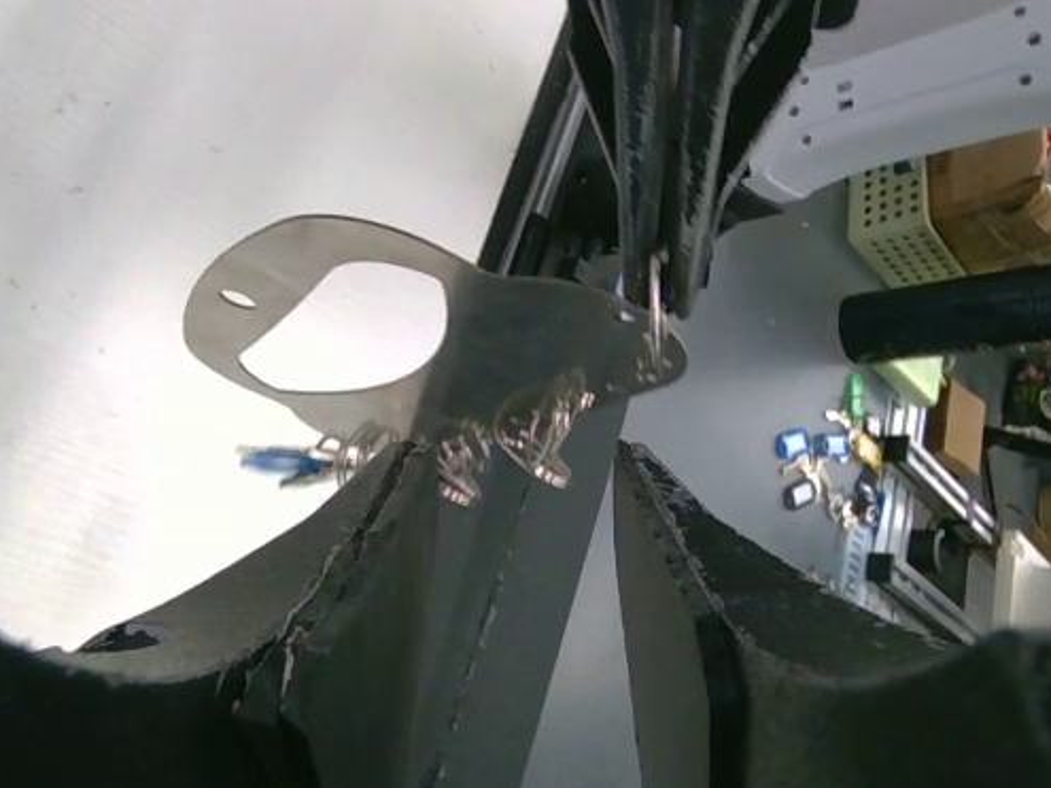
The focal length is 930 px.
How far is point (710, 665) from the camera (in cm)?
6.8
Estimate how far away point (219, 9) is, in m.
0.467
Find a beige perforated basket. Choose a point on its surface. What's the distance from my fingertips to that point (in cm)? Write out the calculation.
Where the fingertips would meet: pixel (522, 463), depth ≈ 14.9 cm
Beige perforated basket: pixel (892, 234), depth ≈ 87.1 cm
Forward = object depth - fingertip depth = 87.1 - 14.9 = 72.2 cm
Right of the fingertips ≈ 34.4 cm
Down from the fingertips ≈ -12.6 cm
Distance = √(forward² + right² + down²) = √(72.2² + 34.4² + (-12.6)²) = 81.0 cm
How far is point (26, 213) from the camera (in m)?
0.393
